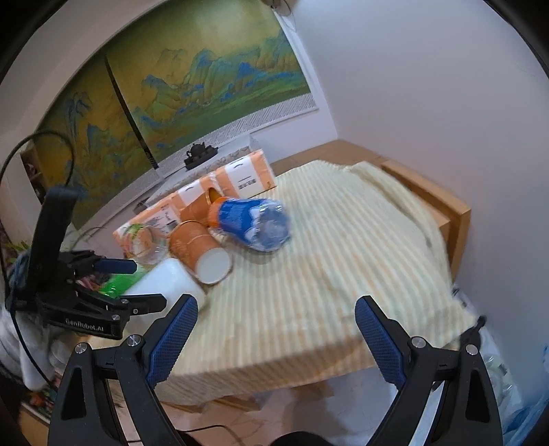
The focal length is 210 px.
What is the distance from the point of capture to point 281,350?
0.541ft

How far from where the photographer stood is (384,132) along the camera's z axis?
0.963 metres

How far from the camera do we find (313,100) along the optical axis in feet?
4.918

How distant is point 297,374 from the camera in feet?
0.567

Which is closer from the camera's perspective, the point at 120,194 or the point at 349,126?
the point at 349,126

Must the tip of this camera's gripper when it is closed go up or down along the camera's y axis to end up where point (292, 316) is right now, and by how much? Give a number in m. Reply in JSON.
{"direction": "down", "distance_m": 0.038}

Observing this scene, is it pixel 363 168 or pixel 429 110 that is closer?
pixel 363 168

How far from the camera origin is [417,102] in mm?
575

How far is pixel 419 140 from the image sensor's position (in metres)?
0.697

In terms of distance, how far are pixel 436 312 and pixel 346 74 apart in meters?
1.390

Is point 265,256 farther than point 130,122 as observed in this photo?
No

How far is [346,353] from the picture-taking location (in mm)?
158

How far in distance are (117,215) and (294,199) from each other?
2215mm

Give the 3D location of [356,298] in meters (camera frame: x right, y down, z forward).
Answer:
(0.072, 0.054, 0.173)

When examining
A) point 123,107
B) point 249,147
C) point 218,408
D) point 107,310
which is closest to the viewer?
point 107,310

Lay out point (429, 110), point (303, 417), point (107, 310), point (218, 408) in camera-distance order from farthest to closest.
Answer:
point (218, 408) → point (303, 417) → point (429, 110) → point (107, 310)

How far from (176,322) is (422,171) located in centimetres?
108.0

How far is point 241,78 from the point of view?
4.375ft

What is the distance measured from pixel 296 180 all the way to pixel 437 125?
657 millimetres

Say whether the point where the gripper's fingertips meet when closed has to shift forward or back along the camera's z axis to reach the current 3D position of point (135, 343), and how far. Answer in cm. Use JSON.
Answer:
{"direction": "back", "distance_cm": 6.5}

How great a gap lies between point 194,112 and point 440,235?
1831mm

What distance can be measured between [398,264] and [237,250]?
0.220 m

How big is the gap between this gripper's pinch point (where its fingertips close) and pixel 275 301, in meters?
0.088

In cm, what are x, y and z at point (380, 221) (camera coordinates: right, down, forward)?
(13.1, -2.0, 24.0)

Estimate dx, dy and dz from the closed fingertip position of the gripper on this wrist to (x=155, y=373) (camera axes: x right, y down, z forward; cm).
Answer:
(-4.6, 1.5, -7.1)

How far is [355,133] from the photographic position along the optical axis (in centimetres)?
134.1

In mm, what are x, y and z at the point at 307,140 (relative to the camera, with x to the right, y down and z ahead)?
(279, -853, 1700)
